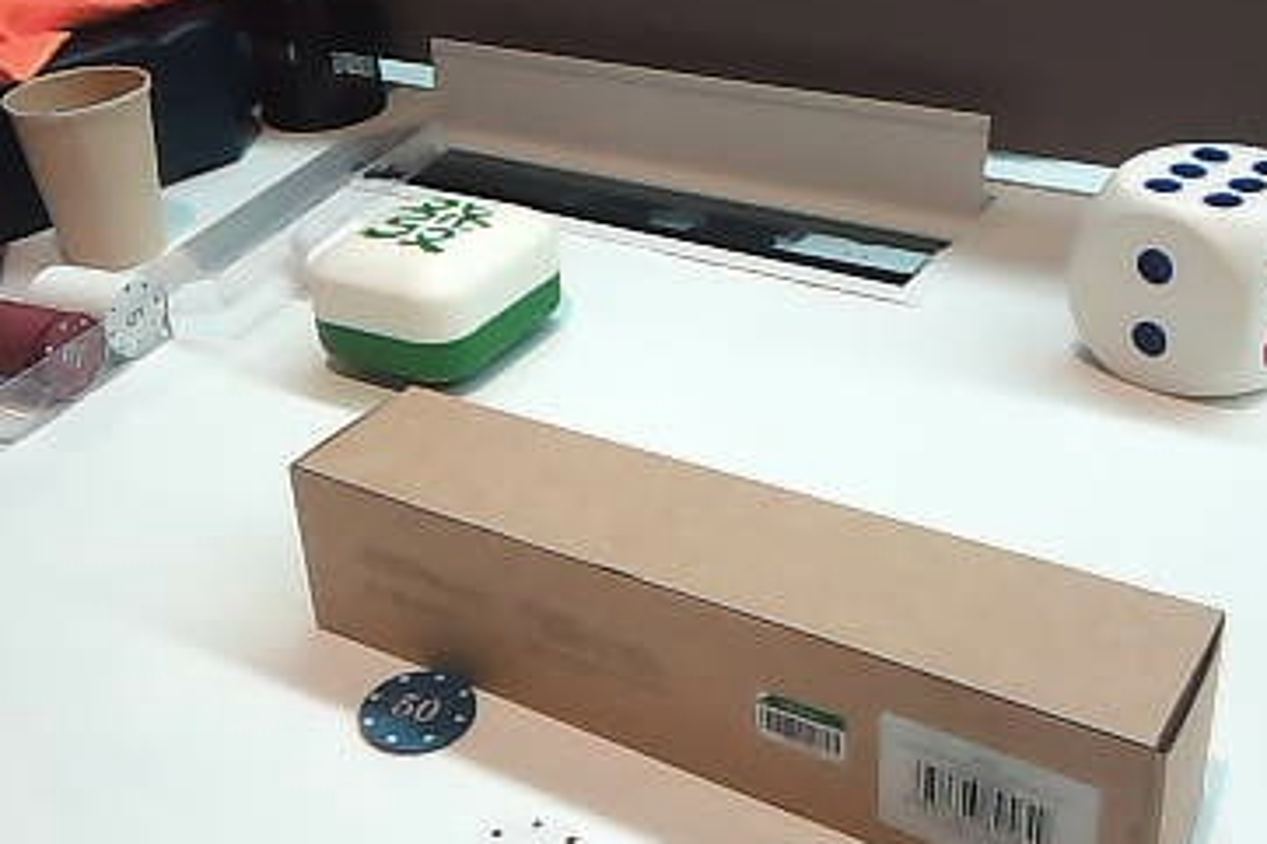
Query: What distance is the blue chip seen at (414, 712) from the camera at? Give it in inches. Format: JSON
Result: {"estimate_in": 20.5}
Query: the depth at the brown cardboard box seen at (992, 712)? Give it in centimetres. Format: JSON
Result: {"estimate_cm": 41.2}
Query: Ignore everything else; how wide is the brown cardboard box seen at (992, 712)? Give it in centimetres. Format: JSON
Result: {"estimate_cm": 8.8}
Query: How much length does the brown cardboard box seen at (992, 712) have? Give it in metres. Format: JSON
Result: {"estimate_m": 0.291}
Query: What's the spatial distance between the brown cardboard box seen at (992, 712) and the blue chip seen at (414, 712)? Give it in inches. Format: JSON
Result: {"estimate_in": 7.7}
